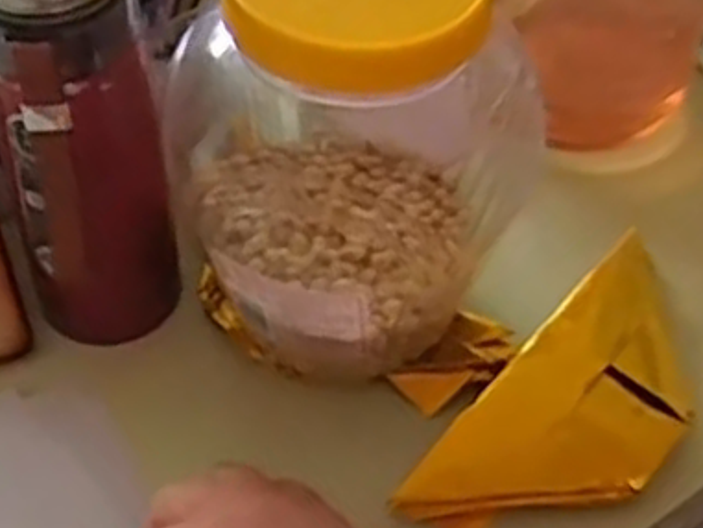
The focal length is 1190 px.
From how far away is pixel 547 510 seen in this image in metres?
0.497

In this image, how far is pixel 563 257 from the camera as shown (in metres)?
0.590

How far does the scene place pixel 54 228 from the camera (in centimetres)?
48.0

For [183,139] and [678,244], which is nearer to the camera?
[183,139]

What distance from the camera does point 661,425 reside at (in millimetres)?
517

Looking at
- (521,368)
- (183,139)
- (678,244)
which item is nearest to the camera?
(183,139)

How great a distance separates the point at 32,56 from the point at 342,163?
193 mm

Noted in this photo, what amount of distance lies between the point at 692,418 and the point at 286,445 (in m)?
0.177

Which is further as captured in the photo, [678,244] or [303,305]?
[678,244]

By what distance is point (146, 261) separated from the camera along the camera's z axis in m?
0.524

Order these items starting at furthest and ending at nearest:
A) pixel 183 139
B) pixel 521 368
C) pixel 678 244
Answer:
pixel 678 244 > pixel 521 368 > pixel 183 139

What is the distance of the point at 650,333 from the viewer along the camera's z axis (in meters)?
0.547

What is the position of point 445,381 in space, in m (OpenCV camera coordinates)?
(0.042, 0.053, 0.536)

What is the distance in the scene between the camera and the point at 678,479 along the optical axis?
51.0 cm

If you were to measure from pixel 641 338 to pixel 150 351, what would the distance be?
0.733ft

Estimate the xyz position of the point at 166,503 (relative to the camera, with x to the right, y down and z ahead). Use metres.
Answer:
(-0.069, 0.089, 0.444)

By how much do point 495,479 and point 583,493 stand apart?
0.123ft

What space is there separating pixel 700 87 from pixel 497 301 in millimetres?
181

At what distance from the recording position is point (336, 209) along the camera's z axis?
53.4cm

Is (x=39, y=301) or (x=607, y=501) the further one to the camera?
(x=39, y=301)

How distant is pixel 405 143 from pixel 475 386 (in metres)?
0.122

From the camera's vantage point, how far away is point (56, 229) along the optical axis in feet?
1.575

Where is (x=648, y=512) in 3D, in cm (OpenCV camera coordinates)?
(12.5, 10.4, 50.5)
